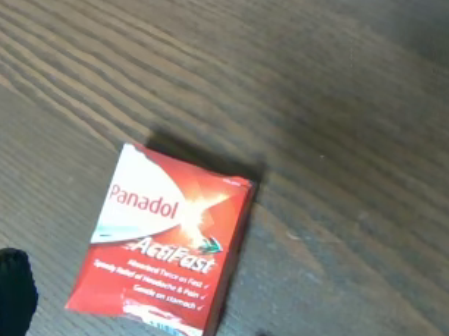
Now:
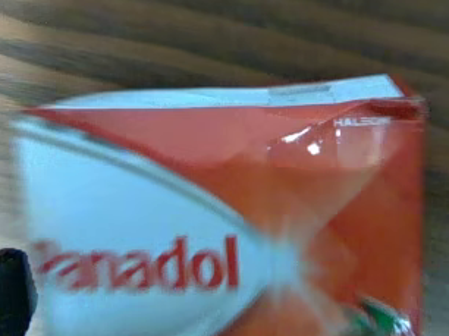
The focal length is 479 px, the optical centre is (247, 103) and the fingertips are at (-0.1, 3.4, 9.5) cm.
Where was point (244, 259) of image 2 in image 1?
[178, 210]
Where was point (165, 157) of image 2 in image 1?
[167, 171]
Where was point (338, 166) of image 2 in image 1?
[218, 191]
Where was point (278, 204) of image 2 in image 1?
[196, 197]
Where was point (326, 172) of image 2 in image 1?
[214, 192]
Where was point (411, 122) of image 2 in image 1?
[245, 188]
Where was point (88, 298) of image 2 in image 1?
[124, 206]
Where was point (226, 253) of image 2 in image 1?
[174, 206]
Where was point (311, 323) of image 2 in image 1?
[191, 239]
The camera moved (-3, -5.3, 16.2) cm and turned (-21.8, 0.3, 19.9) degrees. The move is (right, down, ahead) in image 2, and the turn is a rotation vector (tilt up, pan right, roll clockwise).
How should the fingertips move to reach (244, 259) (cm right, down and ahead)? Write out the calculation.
In image 1: (178, 210)
Lens distortion: small
Corrected for the turn = (178, 210) rotated by (21.8, -0.3, -19.9) degrees = (185, 46)
Parallax in y = 46 - 259 = -213 px
Pixels from centre = 46 - 103 = -57 px
Depth = (focal length · move down - pixels from centre · move ahead) / parallax = (479 · (-5.3) - (-57) · 16.2) / (-213) = (-2538.7 - (-923.4)) / (-213) = -1615.3 / (-213) = 7.6 cm
Right of the camera = (x - centre x) · depth / focal length = (244 - 247) · 7.6 / 479 = 0.0 cm
Down from the camera = (y - centre y) · depth / focal length = (259 - 103) · 7.6 / 479 = 2.5 cm
From the fingertips = (right, down, depth) - fingertips = (0.0, 2.5, 7.6) - (-0.1, 3.4, 9.5) = (0.1, -0.9, -1.9) cm
Is that point where the fingertips would close? maybe
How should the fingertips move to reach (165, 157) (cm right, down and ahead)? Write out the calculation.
In image 1: (167, 171)
Lens distortion: small
Corrected for the turn = (167, 171) rotated by (21.8, -0.3, -19.9) degrees = (160, 14)
Parallax in y = 14 - 157 = -143 px
Pixels from centre = 14 - 103 = -89 px
Depth = (focal length · move down - pixels from centre · move ahead) / parallax = (479 · (-5.3) - (-89) · 16.2) / (-143) = (-2538.7 - (-1441.8)) / (-143) = -1096.9 / (-143) = 7.7 cm
Right of the camera = (x - centre x) · depth / focal length = (165 - 247) · 7.7 / 479 = -1.3 cm
Down from the camera = (y - centre y) · depth / focal length = (157 - 103) · 7.7 / 479 = 0.9 cm
From the fingertips = (right, down, depth) - fingertips = (-1.3, 0.9, 7.7) - (-0.1, 3.4, 9.5) = (-1.2, -2.5, -1.8) cm
Is that point where the fingertips would close? no
